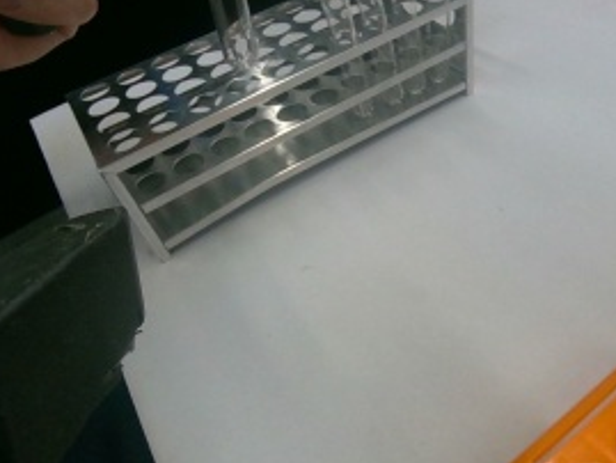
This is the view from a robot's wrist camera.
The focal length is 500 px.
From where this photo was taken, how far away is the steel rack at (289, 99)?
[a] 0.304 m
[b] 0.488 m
a
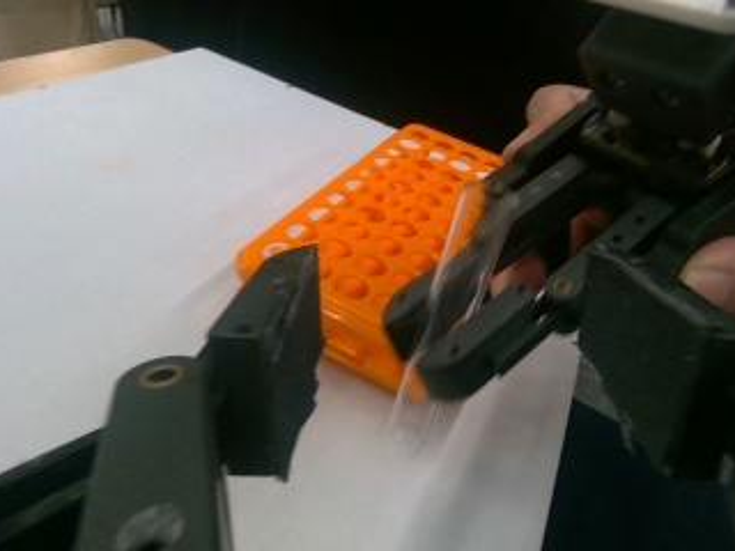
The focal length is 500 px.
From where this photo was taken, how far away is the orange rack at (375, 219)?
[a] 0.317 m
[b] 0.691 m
a
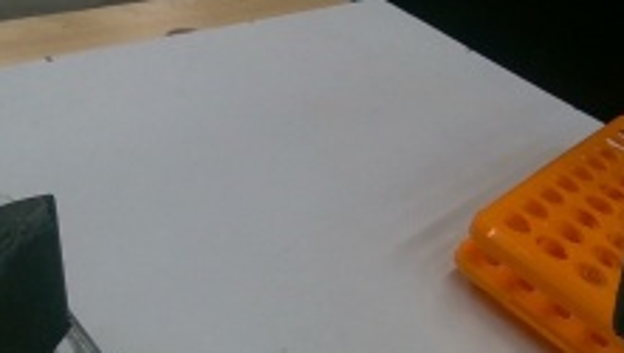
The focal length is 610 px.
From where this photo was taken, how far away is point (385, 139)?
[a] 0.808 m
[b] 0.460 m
b
